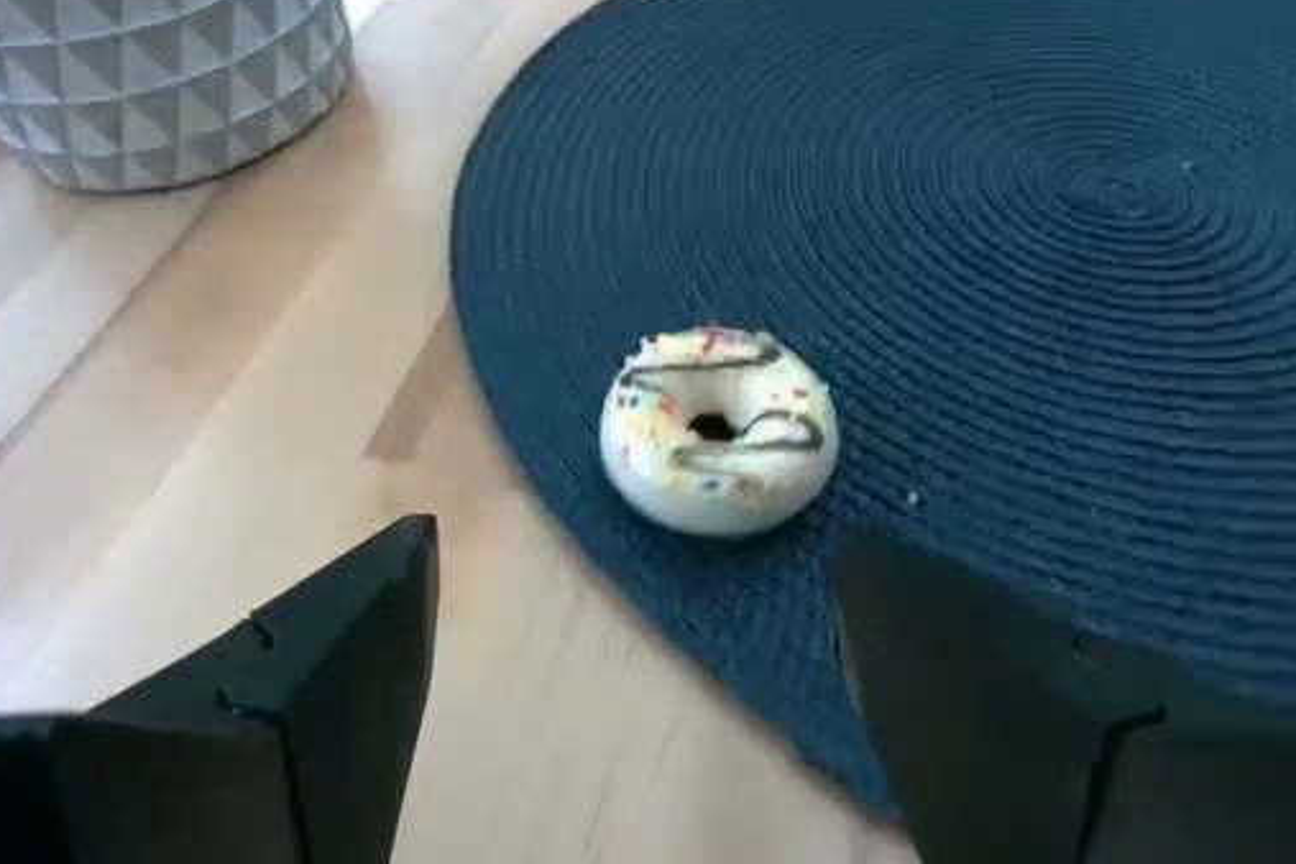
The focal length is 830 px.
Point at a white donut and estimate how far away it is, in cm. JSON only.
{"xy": [722, 489], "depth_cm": 16.3}
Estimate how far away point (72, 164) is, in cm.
26.2
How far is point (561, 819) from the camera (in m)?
0.146
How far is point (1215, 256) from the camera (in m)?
0.215
